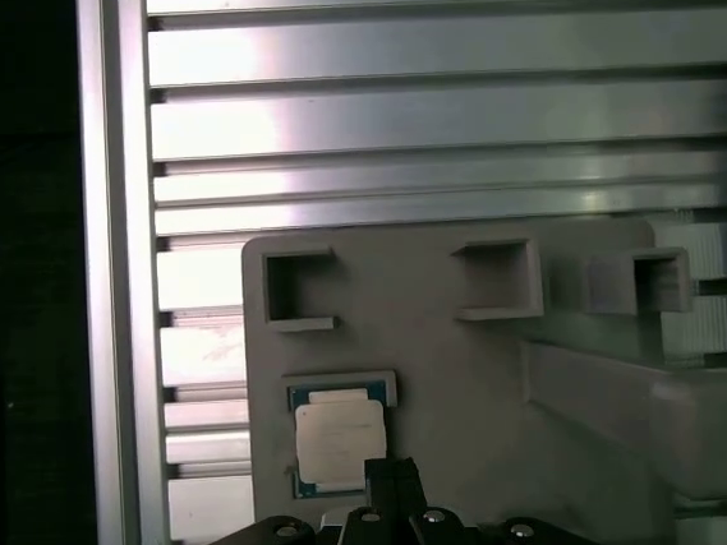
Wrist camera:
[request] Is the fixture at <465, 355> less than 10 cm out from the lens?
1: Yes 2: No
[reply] 2: No
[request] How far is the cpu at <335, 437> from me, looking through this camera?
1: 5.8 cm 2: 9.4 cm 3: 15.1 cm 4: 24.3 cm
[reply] 4: 24.3 cm
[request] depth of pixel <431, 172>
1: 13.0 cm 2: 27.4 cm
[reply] 2: 27.4 cm
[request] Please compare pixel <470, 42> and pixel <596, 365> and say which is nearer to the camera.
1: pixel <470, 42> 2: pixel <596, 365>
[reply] 2: pixel <596, 365>
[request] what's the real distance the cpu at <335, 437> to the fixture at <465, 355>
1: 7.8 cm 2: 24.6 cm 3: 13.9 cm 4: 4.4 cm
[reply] 1: 7.8 cm
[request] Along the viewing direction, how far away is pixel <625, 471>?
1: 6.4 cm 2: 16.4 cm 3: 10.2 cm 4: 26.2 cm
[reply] 4: 26.2 cm
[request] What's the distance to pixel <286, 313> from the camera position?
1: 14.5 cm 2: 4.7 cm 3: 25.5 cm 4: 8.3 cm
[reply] 3: 25.5 cm
